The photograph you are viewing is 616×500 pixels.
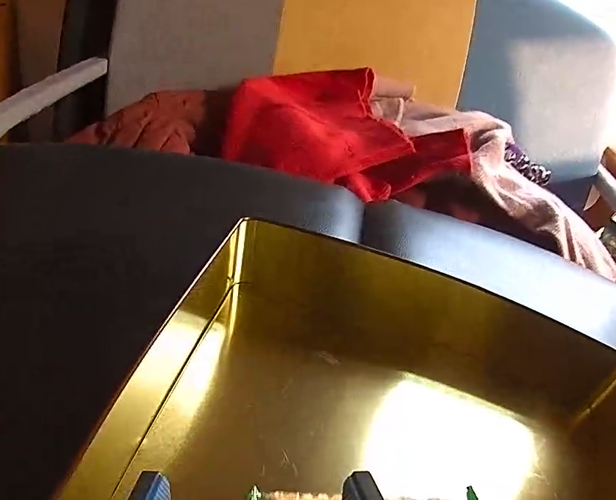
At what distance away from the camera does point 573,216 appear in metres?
0.58

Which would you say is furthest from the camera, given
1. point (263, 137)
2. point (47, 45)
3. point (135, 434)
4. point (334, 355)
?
point (47, 45)

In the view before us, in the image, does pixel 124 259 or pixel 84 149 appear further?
pixel 84 149

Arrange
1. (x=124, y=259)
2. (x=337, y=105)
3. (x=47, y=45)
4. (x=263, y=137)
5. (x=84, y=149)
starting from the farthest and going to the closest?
(x=47, y=45)
(x=337, y=105)
(x=263, y=137)
(x=84, y=149)
(x=124, y=259)

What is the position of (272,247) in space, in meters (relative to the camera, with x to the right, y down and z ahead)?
(-0.021, -0.001, 0.272)

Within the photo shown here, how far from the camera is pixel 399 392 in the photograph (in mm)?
245

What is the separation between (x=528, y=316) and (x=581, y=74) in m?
0.86

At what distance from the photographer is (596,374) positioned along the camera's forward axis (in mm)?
253

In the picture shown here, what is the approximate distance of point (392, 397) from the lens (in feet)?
0.79

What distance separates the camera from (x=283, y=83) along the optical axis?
0.80 m

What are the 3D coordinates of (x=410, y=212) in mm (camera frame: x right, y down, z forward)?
(102, -40, 443)

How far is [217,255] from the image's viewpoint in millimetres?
233

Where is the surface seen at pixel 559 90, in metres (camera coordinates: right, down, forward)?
(0.547, -0.381, 0.837)

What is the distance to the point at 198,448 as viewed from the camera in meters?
0.19

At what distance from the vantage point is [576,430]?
0.25 meters

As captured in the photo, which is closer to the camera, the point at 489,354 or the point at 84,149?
the point at 489,354

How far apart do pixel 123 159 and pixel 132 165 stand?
1.9 cm

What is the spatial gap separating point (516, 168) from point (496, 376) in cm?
52.1

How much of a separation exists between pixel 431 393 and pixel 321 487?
0.09 m

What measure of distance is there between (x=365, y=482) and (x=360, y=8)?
92.6 cm

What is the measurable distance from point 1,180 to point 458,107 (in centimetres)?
82.7

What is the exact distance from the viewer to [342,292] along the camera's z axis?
0.28 m

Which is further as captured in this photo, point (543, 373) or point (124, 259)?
point (124, 259)
